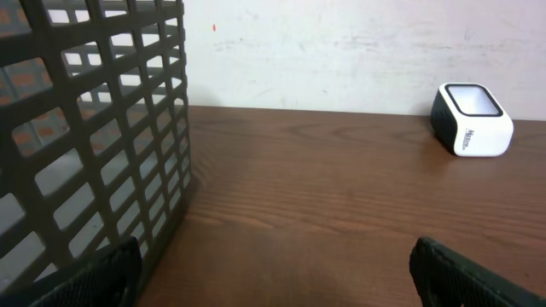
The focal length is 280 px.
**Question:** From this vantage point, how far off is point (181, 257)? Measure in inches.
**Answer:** Along the camera's viewing axis, point (181, 257) is 11.4 inches out.

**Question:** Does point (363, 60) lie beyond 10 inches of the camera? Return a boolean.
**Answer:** true

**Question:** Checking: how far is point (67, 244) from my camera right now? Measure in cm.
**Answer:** In this image, the depth of point (67, 244) is roughly 14.4 centimeters.

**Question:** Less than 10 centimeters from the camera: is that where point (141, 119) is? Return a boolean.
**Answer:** false

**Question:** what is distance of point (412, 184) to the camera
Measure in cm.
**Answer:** The estimated depth of point (412, 184) from the camera is 39.4 centimeters.

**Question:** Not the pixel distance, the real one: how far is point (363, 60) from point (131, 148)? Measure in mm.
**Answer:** The vector from point (363, 60) to point (131, 148) has a length of 488 millimeters.

